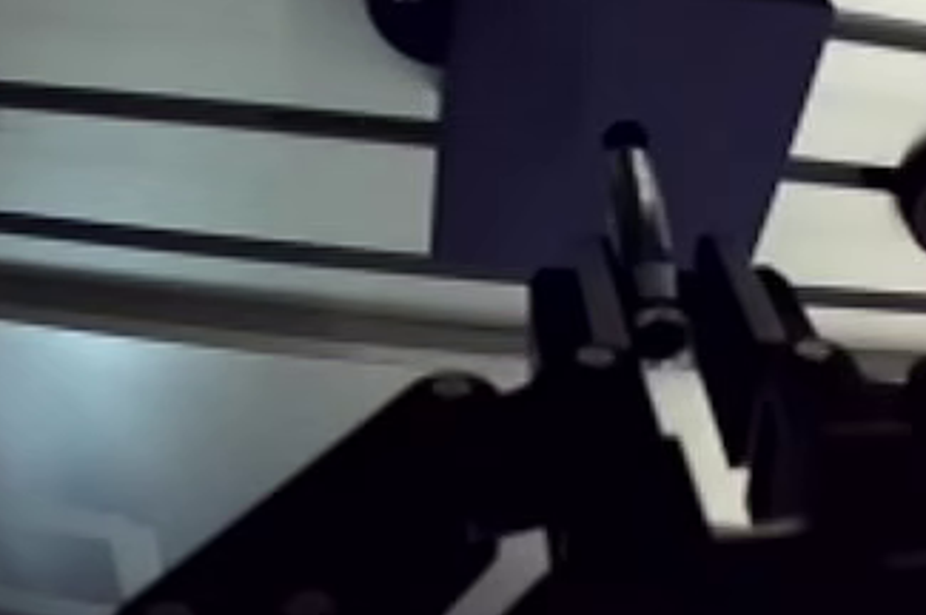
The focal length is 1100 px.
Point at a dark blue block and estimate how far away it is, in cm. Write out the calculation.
Position in the image: (645, 12)
Endpoints: (451, 55), (805, 94)
Size in the image = √((805 − 451)² + (94 − 55)²) = 356 px
Real size ≈ 7.4 cm
Depth = focal length × real size ÷ size in the image = 1100 × 7.4 ÷ 356 = 22.9 cm
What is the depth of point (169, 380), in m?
0.36
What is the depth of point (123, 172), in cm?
32.0
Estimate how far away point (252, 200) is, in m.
0.33
